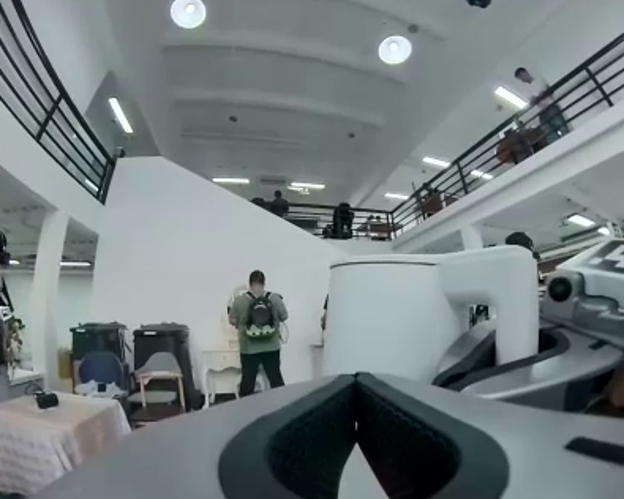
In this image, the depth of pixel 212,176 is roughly five hundred forty-nine centimetres.
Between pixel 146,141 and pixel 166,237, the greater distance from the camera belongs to pixel 146,141.
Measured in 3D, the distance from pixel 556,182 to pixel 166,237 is four hundred thirty-nine centimetres.
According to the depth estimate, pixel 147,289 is two hundred forty centimetres from the camera.
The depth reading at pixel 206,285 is two hundred fifty-eight centimetres.
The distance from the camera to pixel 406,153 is four hundred fifty-nine centimetres.
